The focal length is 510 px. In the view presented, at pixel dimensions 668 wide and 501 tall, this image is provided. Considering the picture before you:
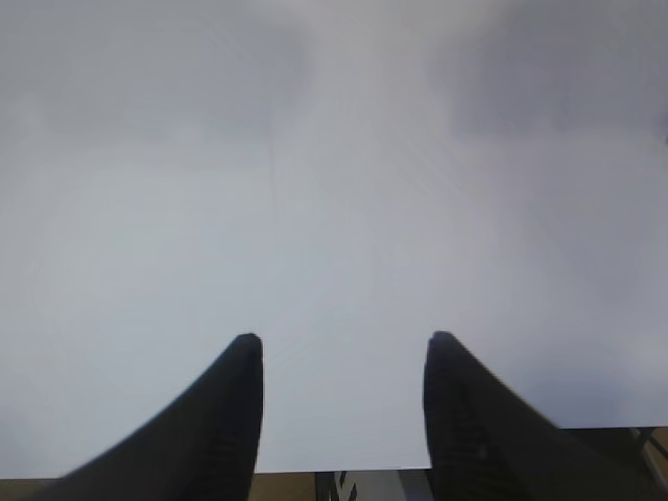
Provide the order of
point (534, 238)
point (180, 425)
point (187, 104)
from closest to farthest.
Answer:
1. point (180, 425)
2. point (187, 104)
3. point (534, 238)

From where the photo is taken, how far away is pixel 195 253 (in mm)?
254

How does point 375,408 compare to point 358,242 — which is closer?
point 358,242

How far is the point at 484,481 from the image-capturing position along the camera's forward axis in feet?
0.261

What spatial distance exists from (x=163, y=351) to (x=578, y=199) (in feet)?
0.737

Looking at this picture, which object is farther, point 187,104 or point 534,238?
point 534,238

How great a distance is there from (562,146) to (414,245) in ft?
0.281

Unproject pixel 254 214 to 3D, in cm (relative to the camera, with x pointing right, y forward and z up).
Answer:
(-3.9, 25.1, 0.9)

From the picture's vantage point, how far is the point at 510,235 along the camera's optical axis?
262 mm

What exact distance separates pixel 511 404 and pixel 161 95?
204mm

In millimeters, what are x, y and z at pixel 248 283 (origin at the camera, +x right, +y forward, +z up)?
(-43, 260, -25)

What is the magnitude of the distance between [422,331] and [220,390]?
0.641 ft

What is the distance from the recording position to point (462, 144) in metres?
0.249

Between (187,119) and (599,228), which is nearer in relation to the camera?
(187,119)

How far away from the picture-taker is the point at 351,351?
273 millimetres

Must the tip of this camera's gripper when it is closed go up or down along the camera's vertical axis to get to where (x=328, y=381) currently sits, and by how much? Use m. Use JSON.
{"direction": "down", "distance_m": 0.048}

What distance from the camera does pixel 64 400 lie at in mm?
270

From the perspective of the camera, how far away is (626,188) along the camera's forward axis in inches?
10.22

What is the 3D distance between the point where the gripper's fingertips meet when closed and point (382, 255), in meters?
0.143

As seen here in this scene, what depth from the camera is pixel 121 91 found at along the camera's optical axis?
0.763ft

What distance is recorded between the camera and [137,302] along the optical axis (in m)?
0.258

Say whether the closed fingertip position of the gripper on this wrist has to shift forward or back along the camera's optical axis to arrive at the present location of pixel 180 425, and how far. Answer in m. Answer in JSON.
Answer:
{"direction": "back", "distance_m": 0.041}

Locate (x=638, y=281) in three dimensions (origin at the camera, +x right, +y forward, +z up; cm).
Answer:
(16.0, 27.3, -2.5)

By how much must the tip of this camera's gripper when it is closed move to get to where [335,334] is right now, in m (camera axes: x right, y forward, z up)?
(-0.001, 0.149, -0.021)

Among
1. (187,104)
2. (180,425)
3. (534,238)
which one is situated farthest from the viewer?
(534,238)

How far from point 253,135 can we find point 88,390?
15.9cm

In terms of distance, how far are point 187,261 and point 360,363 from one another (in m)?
0.105
